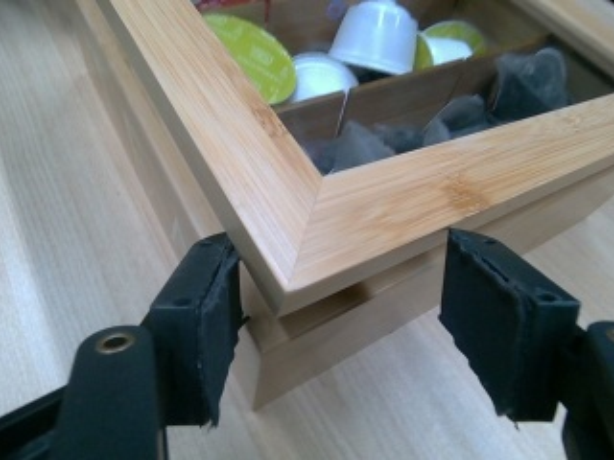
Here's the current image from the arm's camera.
The camera is separated from point (x=64, y=284) by 18 centimeters.
The distance between the lens and point (x=77, y=275) is 19 centimeters.
Of point (x=423, y=238) and point (x=277, y=85), the more remote from the camera is point (x=277, y=85).
Point (x=271, y=286) is at a depth of 8 centimeters.
The scene depth at point (x=354, y=196) is 9 centimeters.
From the lens, point (x=200, y=349) is about 7 centimeters away.
The distance separating point (x=354, y=196) and point (x=64, y=284) is roughly 15 centimeters.
Measured in 3D, the distance from point (x=271, y=286) to point (x=277, y=85) is 12 centimeters.
